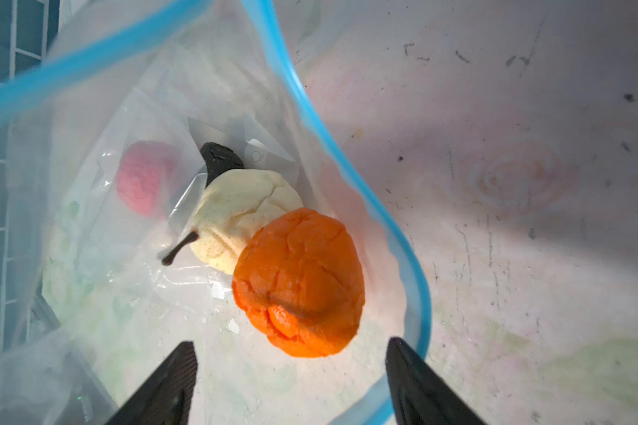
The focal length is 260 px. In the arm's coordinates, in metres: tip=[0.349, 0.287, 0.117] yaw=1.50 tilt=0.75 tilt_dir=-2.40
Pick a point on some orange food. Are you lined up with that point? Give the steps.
Orange food: at (297, 281)
Where the gripper would land if lowered vertically: (299, 341)
Error right in the picture ≈ 0.000 m
Error up in the picture ≈ 0.023 m
Picture right, in the arm's axes = (cos(yaw), sin(yaw)) = (cos(1.50), sin(1.50)) = (0.071, 0.997)
Picture up, in the arm's axes = (-sin(yaw), cos(yaw)) = (-0.997, 0.071)
Move = error right × picture right + error up × picture up = 0.000 × (0.071, 0.997) + 0.023 × (-0.997, 0.071) = (-0.023, 0.002) m
Target = tip + move = (0.349, 0.287) + (-0.023, 0.002) = (0.326, 0.289) m
Distance to move = √((-0.023)² + 0.002²) = 0.023 m
Lined up (within 0.02 m)? 0.023 ≥ 0.02, so no
